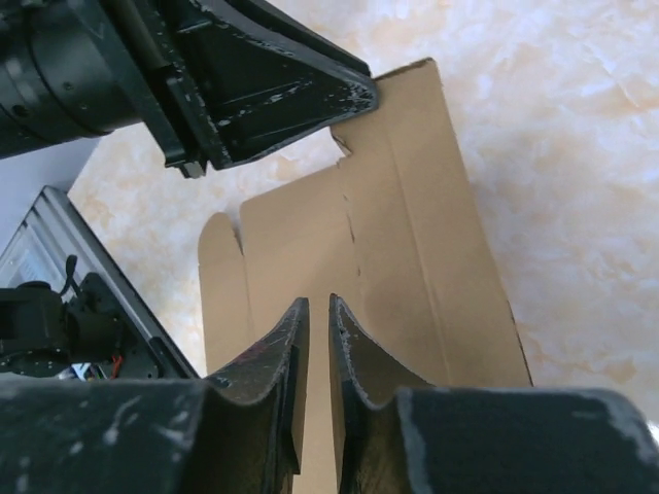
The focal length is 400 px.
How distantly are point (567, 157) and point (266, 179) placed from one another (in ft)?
0.971

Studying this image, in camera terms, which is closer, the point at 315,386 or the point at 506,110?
the point at 506,110

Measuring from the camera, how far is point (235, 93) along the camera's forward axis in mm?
178

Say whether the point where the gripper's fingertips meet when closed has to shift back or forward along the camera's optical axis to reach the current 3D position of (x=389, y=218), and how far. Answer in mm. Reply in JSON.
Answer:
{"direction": "forward", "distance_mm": 38}

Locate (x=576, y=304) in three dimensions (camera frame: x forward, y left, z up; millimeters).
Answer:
(305, -188, -41)

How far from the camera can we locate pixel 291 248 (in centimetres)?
42.4

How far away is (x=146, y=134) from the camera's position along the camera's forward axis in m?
0.563

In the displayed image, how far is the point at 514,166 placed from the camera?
0.341 m

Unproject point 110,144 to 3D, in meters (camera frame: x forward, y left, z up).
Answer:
(0.595, 0.325, 0.158)

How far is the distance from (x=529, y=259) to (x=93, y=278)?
531 millimetres

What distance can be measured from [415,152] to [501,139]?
20.2 cm

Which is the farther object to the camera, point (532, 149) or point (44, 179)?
point (44, 179)

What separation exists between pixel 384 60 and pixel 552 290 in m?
0.276

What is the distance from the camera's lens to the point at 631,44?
0.318 metres

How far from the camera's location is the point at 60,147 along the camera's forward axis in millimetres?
631

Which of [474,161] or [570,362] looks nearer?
[570,362]

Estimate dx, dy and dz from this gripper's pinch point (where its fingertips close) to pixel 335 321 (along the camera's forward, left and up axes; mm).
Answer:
(-32, -5, 0)

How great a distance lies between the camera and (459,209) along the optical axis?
176mm

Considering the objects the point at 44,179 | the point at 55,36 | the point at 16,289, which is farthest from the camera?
the point at 44,179

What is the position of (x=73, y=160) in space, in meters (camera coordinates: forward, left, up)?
(0.654, 0.419, 0.148)

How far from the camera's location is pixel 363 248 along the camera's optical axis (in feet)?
0.617

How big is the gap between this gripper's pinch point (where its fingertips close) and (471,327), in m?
0.065

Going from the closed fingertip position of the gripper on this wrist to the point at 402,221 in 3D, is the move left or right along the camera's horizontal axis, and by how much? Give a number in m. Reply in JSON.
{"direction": "right", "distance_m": 0.037}

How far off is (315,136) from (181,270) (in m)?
0.227

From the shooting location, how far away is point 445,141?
0.607 ft

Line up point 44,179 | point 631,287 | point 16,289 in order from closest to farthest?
1. point 631,287
2. point 16,289
3. point 44,179

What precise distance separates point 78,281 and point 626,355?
63.2 cm
